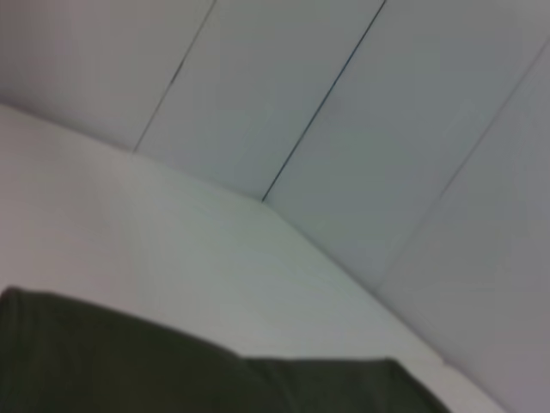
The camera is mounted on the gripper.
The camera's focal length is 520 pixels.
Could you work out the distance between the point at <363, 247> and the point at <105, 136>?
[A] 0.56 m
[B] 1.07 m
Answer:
A
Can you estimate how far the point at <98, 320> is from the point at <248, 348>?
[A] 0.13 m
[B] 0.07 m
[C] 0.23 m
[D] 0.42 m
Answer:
C
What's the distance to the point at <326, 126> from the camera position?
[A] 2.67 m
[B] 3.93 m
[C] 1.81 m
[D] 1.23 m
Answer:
D
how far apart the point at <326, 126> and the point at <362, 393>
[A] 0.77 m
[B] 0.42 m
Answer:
A
